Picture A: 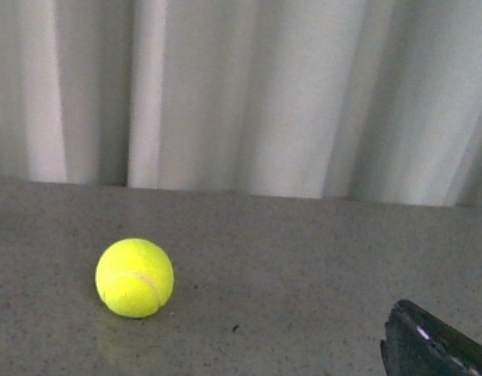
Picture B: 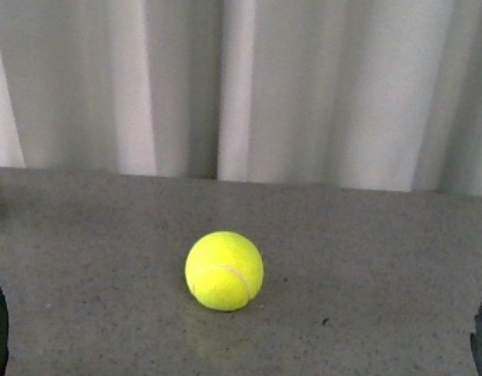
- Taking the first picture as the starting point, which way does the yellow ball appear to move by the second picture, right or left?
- Right
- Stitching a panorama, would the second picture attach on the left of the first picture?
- Yes
